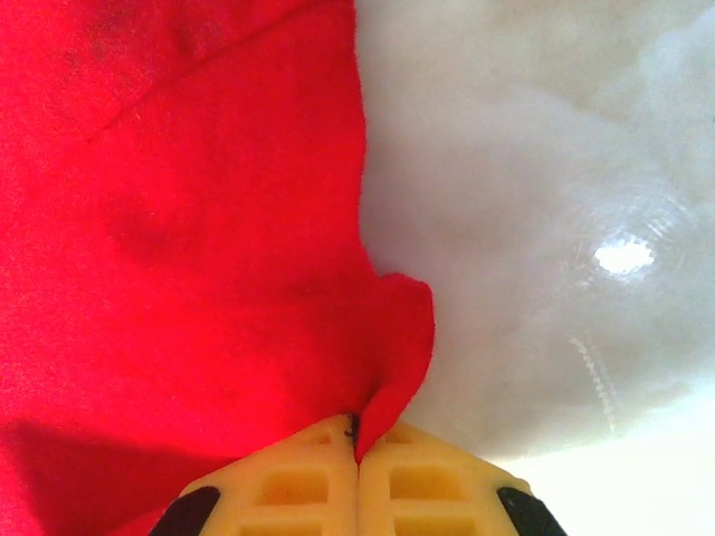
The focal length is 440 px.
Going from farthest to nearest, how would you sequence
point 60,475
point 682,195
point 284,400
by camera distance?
point 60,475 > point 284,400 > point 682,195

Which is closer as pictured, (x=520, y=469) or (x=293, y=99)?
(x=293, y=99)

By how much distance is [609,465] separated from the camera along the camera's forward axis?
0.086 m

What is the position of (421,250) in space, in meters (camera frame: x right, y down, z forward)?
(0.011, -0.004, 0.075)

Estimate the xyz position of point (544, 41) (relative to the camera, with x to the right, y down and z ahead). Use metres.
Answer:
(0.026, -0.032, 0.061)

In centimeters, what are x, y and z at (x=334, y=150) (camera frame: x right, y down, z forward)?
(-0.4, -2.0, 7.1)

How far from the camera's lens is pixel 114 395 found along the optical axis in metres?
0.097

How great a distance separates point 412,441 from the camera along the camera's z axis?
0.254 feet

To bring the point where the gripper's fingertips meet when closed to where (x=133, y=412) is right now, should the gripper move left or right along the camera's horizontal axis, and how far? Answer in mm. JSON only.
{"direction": "left", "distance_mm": 51}

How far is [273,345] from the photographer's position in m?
0.086

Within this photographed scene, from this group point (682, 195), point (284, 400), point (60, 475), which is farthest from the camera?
point (60, 475)

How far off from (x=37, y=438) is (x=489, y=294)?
112mm

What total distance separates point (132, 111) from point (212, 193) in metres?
0.019

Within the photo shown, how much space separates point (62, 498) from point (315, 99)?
119 millimetres

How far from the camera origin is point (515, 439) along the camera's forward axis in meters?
0.088

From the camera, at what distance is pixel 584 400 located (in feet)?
0.268

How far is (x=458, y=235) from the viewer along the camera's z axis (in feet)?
0.241

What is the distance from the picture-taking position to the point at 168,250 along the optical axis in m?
0.082

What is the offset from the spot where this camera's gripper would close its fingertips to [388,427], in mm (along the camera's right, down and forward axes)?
(5, -8, -15)

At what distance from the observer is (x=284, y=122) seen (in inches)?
2.76

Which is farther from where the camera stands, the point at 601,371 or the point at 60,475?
the point at 60,475

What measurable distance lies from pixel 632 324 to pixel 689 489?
4.0 cm

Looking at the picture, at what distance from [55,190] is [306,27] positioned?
0.055m

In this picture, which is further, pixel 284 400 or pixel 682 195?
pixel 284 400

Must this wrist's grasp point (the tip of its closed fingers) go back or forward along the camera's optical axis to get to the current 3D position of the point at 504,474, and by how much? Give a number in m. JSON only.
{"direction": "back", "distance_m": 0.027}

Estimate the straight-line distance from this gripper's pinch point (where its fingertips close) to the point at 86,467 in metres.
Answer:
0.071
